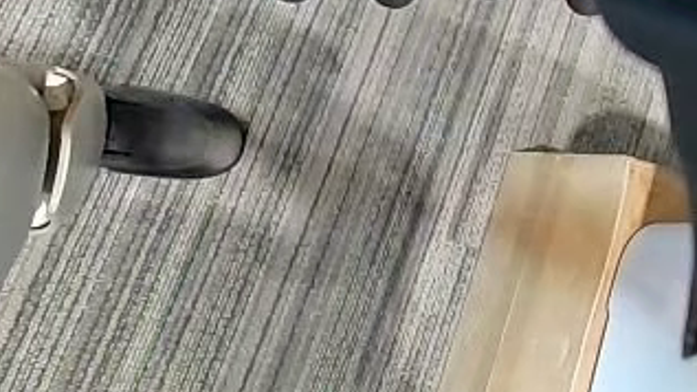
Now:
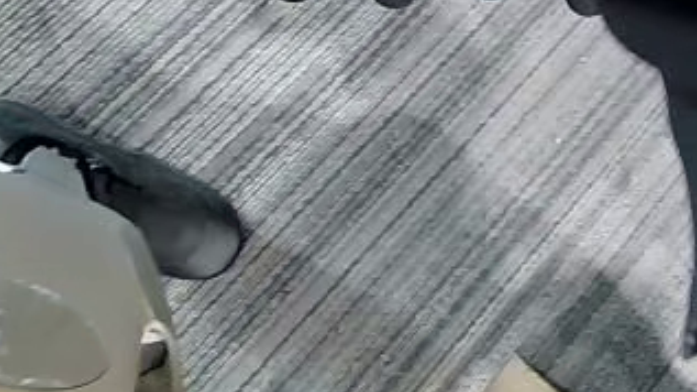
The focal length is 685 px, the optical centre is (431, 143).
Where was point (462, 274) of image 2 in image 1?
[442, 98]
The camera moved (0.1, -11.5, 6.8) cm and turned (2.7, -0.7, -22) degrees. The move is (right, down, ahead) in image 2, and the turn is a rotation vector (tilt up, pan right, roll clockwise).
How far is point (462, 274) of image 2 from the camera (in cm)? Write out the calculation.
Match in image 1: (442, 98)
Lens distortion: small
With the camera's turn undone = (442, 98) rotated by (-2.7, 0.7, 22) degrees = (460, 139)
Disparity in y = 139 - 274 = -135 px
Pixels from centre = 139 - 143 = -4 px
Depth = (focal length * move down - pixels from centre * move ahead) / disparity = (685 * (-11.5) - (-4) * 6.8) / (-135) = (-7877.5 - (-27.2)) / (-135) = -7850.3 / (-135) = 58.2 cm
